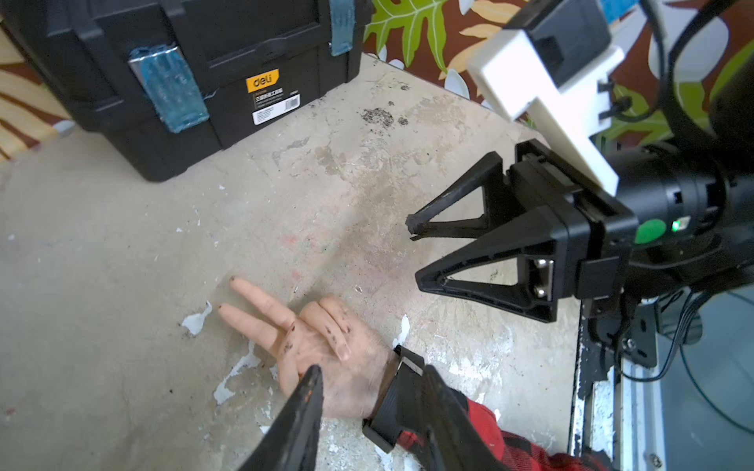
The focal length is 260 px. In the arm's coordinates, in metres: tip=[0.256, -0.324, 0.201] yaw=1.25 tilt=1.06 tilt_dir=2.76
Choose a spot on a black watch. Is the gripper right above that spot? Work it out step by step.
Black watch: at (381, 429)
Where the gripper would land: (355, 401)
Error right in the image ≈ 0.020 m
Error up in the image ≈ -0.016 m
Image right, in the arm's axes = (cos(yaw), sin(yaw)) = (cos(1.25), sin(1.25)) = (0.315, 0.949)
Image up, in the arm's axes = (-sin(yaw), cos(yaw)) = (-0.949, 0.315)
Move = error right * image right + error up * image up = 0.020 * (0.315, 0.949) + (-0.016) * (-0.949, 0.315) = (0.021, 0.014) m
Goal = tip + move = (0.256, -0.324) + (0.021, 0.014) = (0.277, -0.310) m
Distance to move = sqrt(0.021^2 + 0.014^2) = 0.025 m
Lined up (within 0.02 m)? 0.025 >= 0.02, so no
